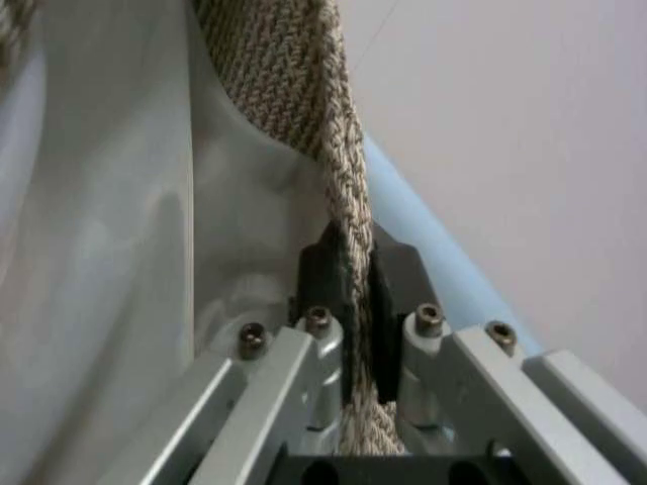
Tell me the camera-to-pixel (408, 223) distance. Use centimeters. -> 46.2
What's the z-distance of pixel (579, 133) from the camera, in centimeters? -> 51.3
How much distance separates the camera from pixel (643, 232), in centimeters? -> 51.4
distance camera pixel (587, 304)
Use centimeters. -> 54.5
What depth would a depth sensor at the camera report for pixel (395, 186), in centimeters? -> 47.5
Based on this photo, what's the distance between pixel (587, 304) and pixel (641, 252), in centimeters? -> 9.5
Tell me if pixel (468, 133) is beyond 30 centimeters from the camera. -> yep
